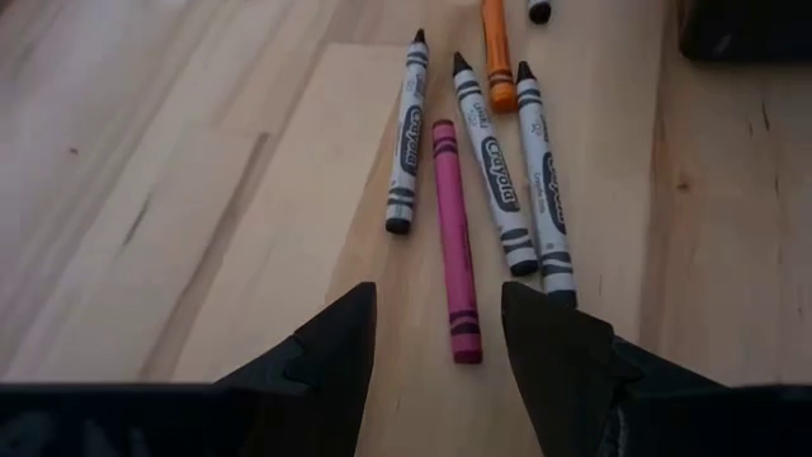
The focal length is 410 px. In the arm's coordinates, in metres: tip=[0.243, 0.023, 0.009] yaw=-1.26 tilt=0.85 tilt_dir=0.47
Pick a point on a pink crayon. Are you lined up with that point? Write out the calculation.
Pink crayon: at (461, 292)
Spot straight below the gripper: (451, 316)
Gap right in the image ~ 0.003 m
Gap up in the image ~ 0.007 m
Image right, in the arm's axes = (cos(yaw), sin(yaw)) = (cos(-1.26), sin(-1.26)) = (0.306, -0.952)
Image up, in the arm's axes = (-sin(yaw), cos(yaw)) = (0.952, 0.306)
Move = gap right * image right + gap up * image up = 0.003 * (0.306, -0.952) + 0.007 * (0.952, 0.306) = (0.008, -0.001) m
Target = tip + move = (0.243, 0.023) + (0.008, -0.001) = (0.251, 0.022) m
Length of the move = sqrt(0.008**2 + (-0.001)**2) = 0.008 m
Lined up (within 0.02 m)? 0.008 < 0.02, so yes
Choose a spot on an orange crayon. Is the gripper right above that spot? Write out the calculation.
Orange crayon: at (500, 76)
Spot straight below the gripper: (451, 316)
Gap right in the image ~ 0.023 m
Gap up in the image ~ 0.086 m
Image right, in the arm's axes = (cos(yaw), sin(yaw)) = (cos(-1.26), sin(-1.26)) = (0.306, -0.952)
Image up, in the arm's axes = (-sin(yaw), cos(yaw)) = (0.952, 0.306)
Move = gap right * image right + gap up * image up = 0.023 * (0.306, -0.952) + 0.086 * (0.952, 0.306) = (0.089, 0.004) m
Target = tip + move = (0.243, 0.023) + (0.089, 0.004) = (0.332, 0.027) m
Length of the move = sqrt(0.089**2 + 0.004**2) = 0.089 m
Lined up (within 0.02 m)? 0.089 >= 0.02, so no
